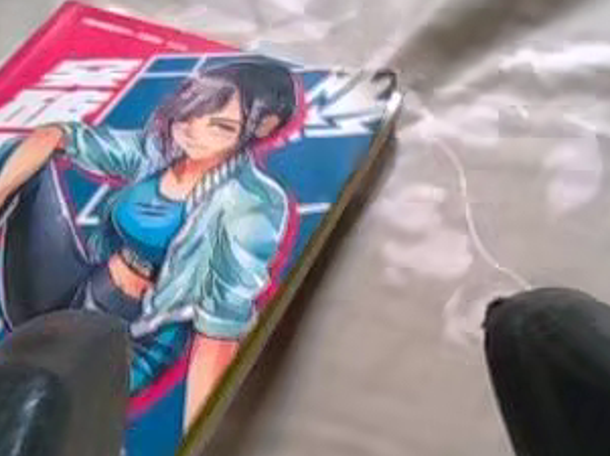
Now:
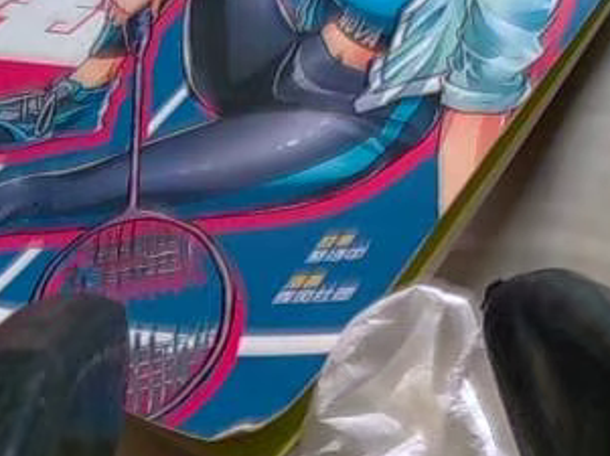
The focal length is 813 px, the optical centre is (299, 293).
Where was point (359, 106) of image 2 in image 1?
[135, 331]
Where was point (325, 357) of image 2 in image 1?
out of view
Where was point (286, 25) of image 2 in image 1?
[81, 258]
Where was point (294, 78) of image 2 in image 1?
[86, 306]
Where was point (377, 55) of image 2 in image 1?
[150, 284]
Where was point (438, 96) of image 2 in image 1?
[192, 322]
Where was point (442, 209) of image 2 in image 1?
[185, 431]
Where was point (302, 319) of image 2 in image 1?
out of view
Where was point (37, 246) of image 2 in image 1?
out of view
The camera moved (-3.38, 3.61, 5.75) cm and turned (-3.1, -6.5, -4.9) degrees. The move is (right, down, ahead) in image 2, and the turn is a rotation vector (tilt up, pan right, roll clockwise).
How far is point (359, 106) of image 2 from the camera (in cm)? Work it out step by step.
In image 1: (135, 331)
Lens distortion: small
Without the rotation = (135, 331) rotated by (3.1, 6.5, 4.9) degrees = (228, 277)
Parallax in y = 277 - 106 = 171 px
Pixels from centre = 277 - 293 = -16 px
Depth = (focal length × move down - pixels from centre × move ahead) / parallax = (813 × 3.61 - (-16) × 5.75) / 171 = (2934.93 - (-92)) / 171 = 3026.93 / 171 = 17.7 cm
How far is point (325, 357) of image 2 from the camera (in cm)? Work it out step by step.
In image 1: out of view, so can't triangulate
Estimated depth ≈ 13.7 cm
